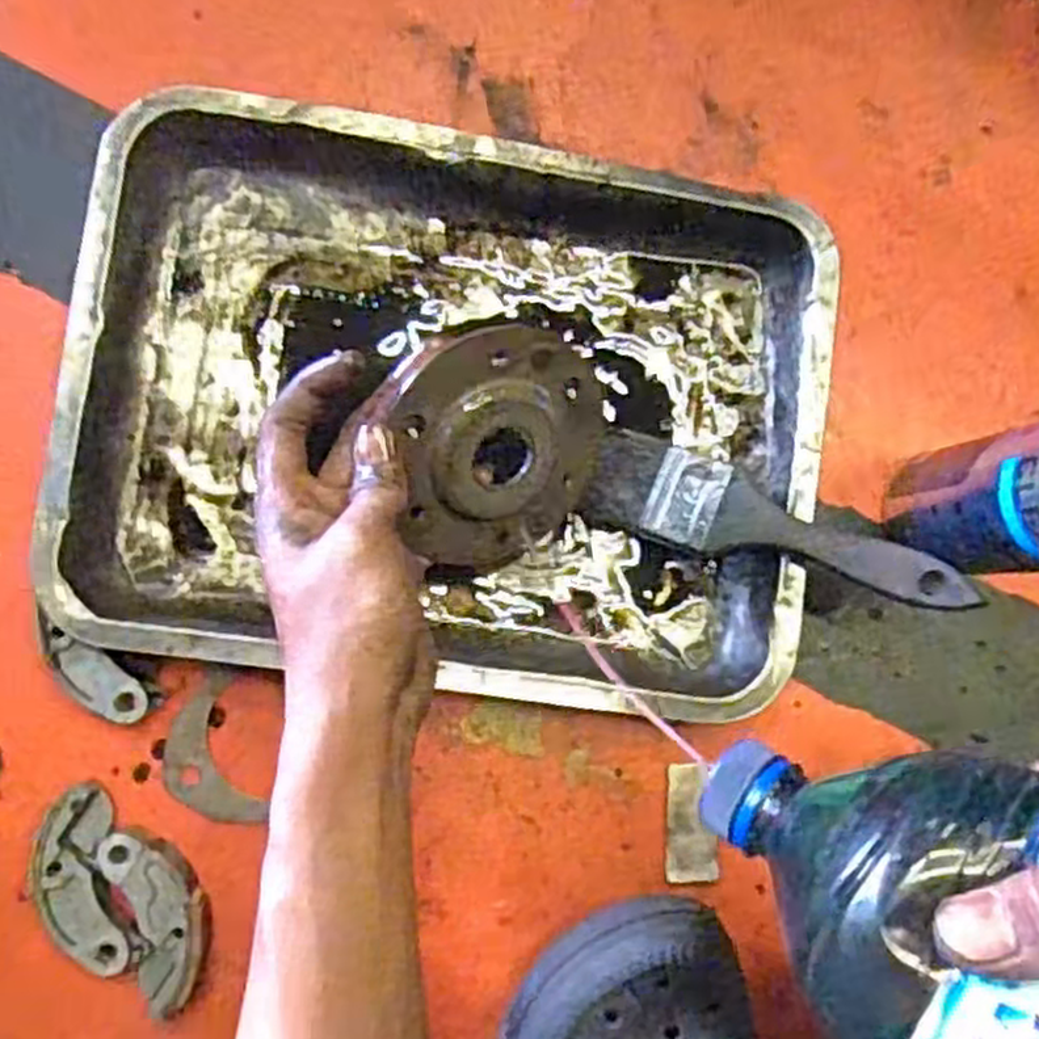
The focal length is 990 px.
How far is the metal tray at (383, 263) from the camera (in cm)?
47.2
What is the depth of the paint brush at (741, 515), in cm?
46.2
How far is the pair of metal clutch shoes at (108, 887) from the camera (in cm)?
46.1
